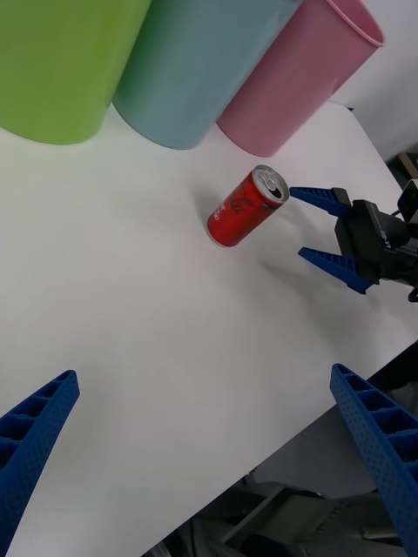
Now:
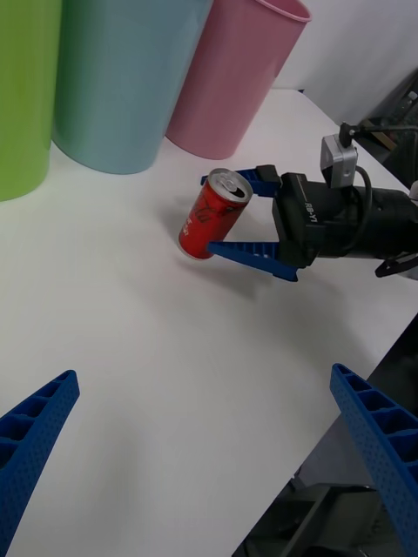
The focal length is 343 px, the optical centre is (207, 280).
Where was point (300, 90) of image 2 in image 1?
[350, 109]
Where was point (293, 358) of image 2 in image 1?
[287, 357]
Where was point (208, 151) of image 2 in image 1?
[252, 146]
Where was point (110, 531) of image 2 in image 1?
[95, 463]
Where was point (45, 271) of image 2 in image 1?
[82, 221]
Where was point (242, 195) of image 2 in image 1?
[279, 196]
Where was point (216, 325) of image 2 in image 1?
[224, 309]
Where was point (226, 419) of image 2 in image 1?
[216, 395]
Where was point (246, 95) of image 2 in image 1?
[303, 102]
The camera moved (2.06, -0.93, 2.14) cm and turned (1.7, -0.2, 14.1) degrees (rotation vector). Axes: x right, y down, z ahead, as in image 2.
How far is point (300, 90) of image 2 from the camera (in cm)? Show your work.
In image 1: (350, 109)
Lens distortion: small
Without the rotation = (350, 109) rotated by (-1.7, 0.2, -14.1) degrees = (305, 92)
Shift in x = 305 - 300 = 5 px, too small to triangulate
Depth ≈ 96.1 cm
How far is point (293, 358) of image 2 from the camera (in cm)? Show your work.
In image 1: (287, 357)
Lens distortion: small
Without the rotation = (287, 357) rotated by (-1.7, 0.2, -14.1) degrees = (306, 346)
Shift in x = 306 - 293 = 13 px
Pixels from centre = 306 - 207 = 99 px
Depth = (focal length * move right - pixels from centre * move ahead) / shift = (343 * 2.06 - 99 * 2.14) / 13 = (706.58 - 211.86) / 13 = 494.72 / 13 = 38.1 cm
